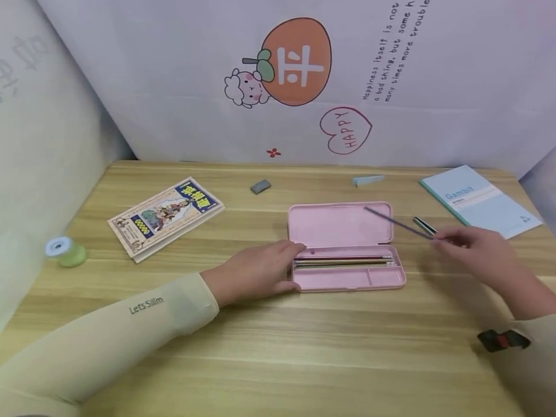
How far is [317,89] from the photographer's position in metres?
0.52

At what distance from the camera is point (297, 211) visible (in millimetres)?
528

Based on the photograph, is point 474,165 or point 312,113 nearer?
point 312,113

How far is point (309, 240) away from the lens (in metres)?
0.54

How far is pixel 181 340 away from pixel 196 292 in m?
0.14

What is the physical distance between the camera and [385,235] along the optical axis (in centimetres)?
53.8

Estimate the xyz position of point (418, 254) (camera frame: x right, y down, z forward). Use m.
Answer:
(0.280, 0.101, 0.547)

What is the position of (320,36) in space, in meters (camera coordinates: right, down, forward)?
(0.068, -0.306, 0.440)

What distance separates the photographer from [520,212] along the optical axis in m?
0.58

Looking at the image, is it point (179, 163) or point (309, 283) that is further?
point (179, 163)

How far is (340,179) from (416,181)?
17.9 cm

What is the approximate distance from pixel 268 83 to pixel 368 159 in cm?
31.4

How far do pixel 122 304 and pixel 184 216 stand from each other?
26.4 centimetres

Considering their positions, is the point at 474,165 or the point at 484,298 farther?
the point at 474,165

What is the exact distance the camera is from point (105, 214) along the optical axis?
60.0 cm

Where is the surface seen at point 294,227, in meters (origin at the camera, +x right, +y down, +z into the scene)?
(0.031, 0.040, 0.533)

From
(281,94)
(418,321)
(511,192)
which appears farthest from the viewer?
(511,192)

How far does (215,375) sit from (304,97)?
55.0cm

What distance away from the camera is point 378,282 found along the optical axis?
48.8 cm

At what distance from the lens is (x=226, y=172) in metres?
0.68

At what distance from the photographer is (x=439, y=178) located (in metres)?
0.65

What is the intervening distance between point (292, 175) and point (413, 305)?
1.279 ft

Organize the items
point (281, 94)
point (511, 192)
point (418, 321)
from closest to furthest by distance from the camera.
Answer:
point (418, 321)
point (281, 94)
point (511, 192)
